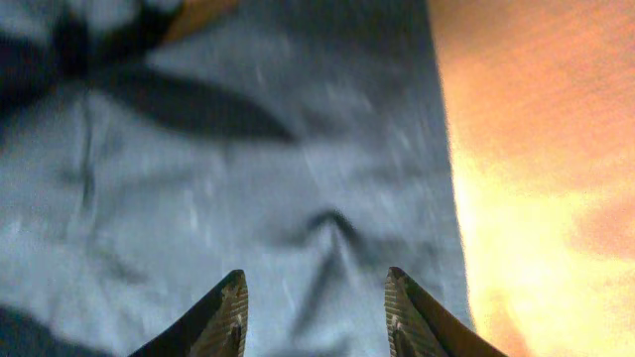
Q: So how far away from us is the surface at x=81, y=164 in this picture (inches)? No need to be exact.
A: Roughly 7 inches.
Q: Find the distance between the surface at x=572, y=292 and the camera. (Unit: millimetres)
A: It's about 185 millimetres away.
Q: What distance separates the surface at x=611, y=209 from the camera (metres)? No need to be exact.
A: Roughly 0.16 metres.
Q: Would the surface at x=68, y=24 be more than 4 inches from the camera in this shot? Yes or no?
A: yes
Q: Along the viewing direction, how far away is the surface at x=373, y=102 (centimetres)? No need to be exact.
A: I'd estimate 15 centimetres.
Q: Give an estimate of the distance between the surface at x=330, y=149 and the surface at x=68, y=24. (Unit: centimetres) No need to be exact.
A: It comes to 14 centimetres.
